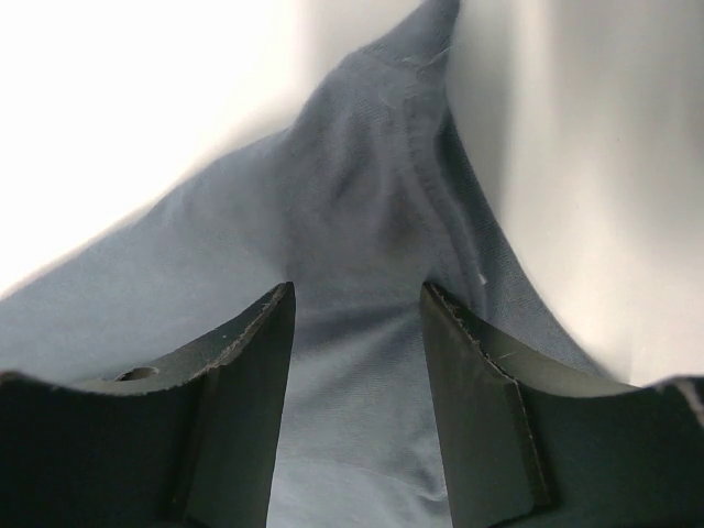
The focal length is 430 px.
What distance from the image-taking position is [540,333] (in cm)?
15.9

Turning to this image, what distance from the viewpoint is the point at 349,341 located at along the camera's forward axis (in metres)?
0.17

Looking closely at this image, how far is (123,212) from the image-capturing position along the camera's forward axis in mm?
190

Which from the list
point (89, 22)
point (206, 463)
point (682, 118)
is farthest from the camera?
point (89, 22)

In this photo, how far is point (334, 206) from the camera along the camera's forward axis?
151mm

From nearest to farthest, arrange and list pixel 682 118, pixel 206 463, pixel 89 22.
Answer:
1. pixel 206 463
2. pixel 682 118
3. pixel 89 22

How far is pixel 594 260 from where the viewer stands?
14.9cm

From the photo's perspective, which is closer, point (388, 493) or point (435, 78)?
point (435, 78)

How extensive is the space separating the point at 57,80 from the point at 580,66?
0.645ft

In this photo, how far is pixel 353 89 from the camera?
5.59 inches

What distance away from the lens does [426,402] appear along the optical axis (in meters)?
0.17

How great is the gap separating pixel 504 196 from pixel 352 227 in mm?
53

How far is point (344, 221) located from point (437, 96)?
5.0cm

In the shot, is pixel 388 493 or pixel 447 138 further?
pixel 388 493

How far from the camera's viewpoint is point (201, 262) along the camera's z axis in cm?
17.5

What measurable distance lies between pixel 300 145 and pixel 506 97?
0.227 feet

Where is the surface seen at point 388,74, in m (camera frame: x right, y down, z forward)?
(0.011, -0.058, 0.139)

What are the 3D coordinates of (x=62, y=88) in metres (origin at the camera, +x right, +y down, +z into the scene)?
(-0.120, -0.069, 0.182)

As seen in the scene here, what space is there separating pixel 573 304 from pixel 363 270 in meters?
0.08

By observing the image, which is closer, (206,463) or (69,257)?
(206,463)

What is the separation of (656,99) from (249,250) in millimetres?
142

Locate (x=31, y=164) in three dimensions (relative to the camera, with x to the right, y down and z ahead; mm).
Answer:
(-143, -41, 196)

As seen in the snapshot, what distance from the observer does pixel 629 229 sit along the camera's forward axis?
0.471ft
